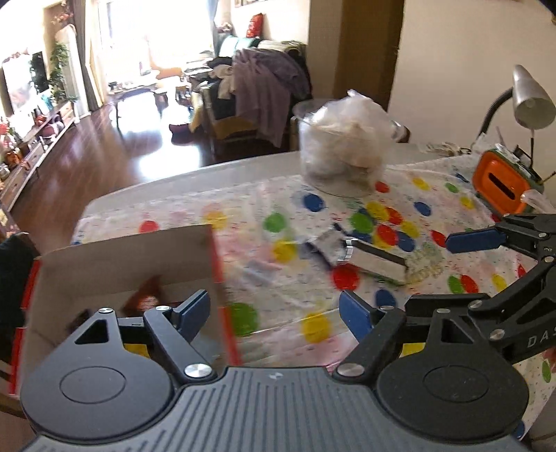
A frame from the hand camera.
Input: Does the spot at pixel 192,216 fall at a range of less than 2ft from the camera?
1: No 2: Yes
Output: 2
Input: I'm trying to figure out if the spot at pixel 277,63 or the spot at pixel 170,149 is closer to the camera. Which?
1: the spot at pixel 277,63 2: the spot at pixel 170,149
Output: 1
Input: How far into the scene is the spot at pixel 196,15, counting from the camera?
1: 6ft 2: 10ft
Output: 2
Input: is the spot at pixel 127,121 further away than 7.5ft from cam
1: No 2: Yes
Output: 2
